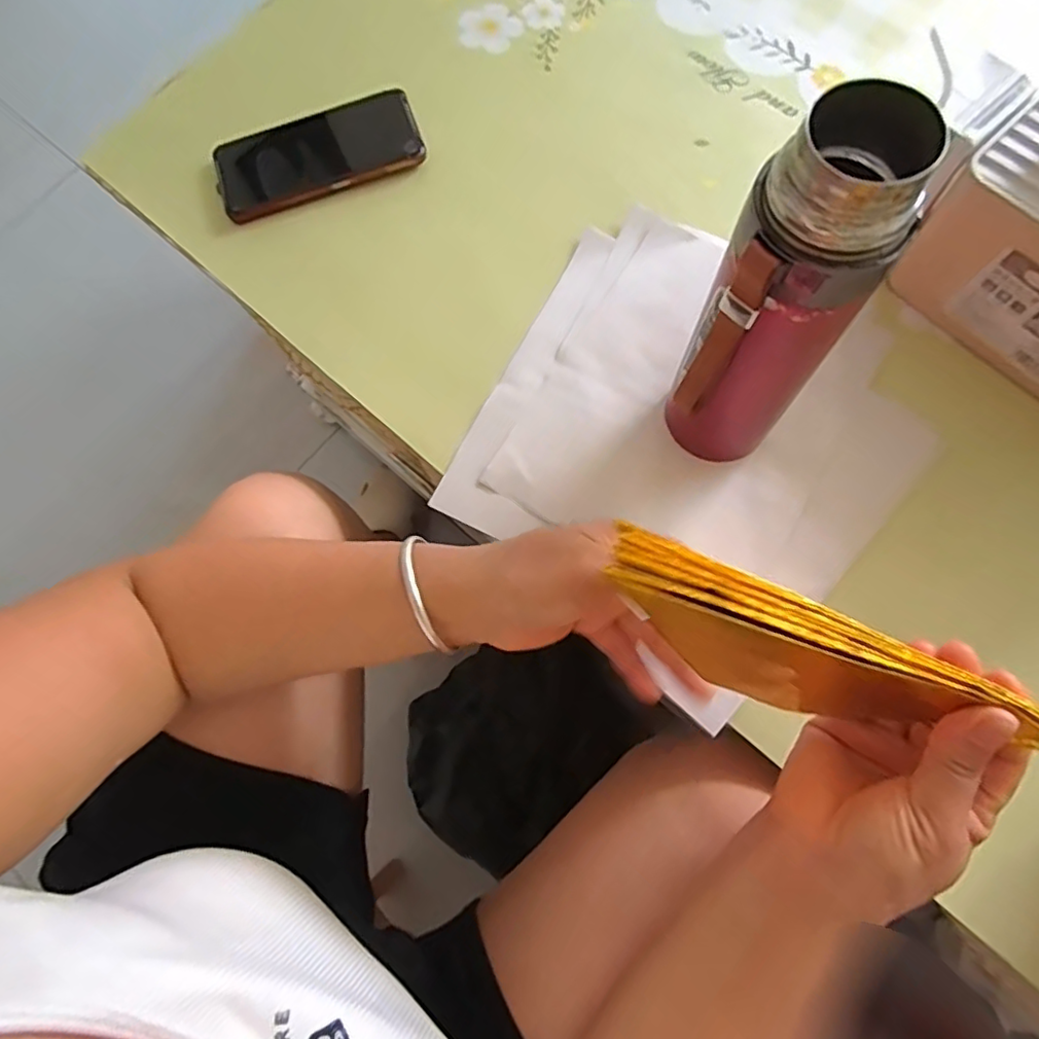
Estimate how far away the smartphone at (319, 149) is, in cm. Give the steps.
Opposite edges: (218, 188), (417, 124)
Physical span across the line of sight ≈ 16.8 cm
Apparent span = √((417 − 218)² + (188 − 124)²) = 209 px
Focal length ≈ 610 px
Depth = focal length × physical span / apparent span = 610 × 16.8 / 209 = 49.0 cm
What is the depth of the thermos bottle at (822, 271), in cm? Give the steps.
Opposite edges: (908, 87), (680, 447)
Physical span across the line of sight ≈ 21.3 cm
Apparent span = √((908 − 680)² + (447 − 87)²) = 426 px
Depth = focal length × physical span / apparent span = 610 × 21.3 / 426 = 30.5 cm
